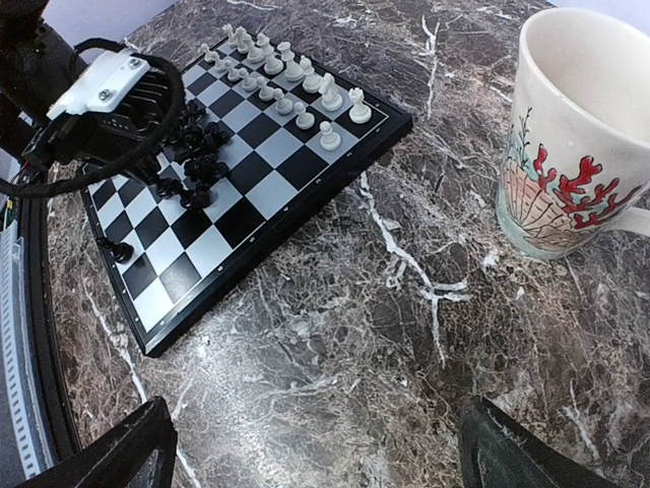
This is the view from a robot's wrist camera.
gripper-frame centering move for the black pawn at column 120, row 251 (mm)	171 left, 35 down
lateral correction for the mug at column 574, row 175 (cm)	11 right
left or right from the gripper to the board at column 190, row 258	left
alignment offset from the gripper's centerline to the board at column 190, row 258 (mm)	98 left, 34 down
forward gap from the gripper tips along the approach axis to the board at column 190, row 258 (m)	0.17
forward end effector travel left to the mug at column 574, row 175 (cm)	6
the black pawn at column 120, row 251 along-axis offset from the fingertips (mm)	180
